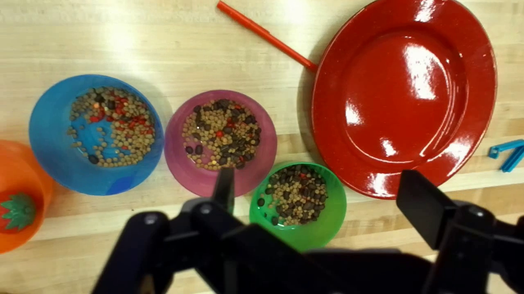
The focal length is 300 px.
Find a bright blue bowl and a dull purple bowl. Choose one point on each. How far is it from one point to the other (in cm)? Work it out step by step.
Bright blue bowl: at (51, 129), depth ≈ 29.9 cm
Dull purple bowl: at (268, 139), depth ≈ 34.1 cm
Offset in the image plane ≈ 21.7 cm
Depth offset = 34.1 − 29.9 = 4.2 cm
Total distance = √(offset in the image plane² + depth offset²) = √(21.7² + 4.2²) = 22.1 cm
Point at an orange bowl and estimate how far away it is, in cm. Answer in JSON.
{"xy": [23, 163], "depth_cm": 28.7}
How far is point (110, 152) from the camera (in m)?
0.330
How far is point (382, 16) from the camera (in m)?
0.339
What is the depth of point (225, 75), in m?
0.343
